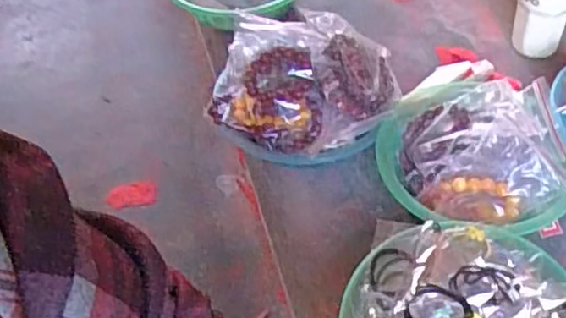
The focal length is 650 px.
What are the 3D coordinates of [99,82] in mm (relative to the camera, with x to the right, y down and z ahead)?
(-387, -163, 1411)

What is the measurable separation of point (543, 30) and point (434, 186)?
0.342m

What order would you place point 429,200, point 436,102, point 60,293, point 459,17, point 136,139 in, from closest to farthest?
point 60,293 → point 429,200 → point 436,102 → point 459,17 → point 136,139

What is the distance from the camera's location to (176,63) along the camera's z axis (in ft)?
4.520

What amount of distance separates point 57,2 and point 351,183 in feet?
3.536

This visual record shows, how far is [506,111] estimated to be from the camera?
0.783 metres

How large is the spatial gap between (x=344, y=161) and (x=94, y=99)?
73.5 cm

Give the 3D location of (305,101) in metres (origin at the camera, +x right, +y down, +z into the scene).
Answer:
(0.029, -0.072, 0.810)

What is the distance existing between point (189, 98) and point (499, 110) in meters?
0.645

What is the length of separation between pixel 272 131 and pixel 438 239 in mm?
261

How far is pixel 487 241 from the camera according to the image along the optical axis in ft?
2.165

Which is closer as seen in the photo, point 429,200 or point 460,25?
point 429,200

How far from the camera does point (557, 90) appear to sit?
79.8 centimetres

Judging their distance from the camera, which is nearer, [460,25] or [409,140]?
[409,140]

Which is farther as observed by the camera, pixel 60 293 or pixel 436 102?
pixel 436 102

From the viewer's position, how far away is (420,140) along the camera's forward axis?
30.94 inches

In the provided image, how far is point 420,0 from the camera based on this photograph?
1134mm

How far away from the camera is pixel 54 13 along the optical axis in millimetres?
1573

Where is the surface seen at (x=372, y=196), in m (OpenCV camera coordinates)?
(0.113, 0.047, 0.806)

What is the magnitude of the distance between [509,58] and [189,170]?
58.2 cm

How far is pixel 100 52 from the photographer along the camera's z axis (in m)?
1.471

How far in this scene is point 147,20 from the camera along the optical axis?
151.4 centimetres

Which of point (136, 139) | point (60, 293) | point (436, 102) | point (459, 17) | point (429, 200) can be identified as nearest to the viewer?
point (60, 293)
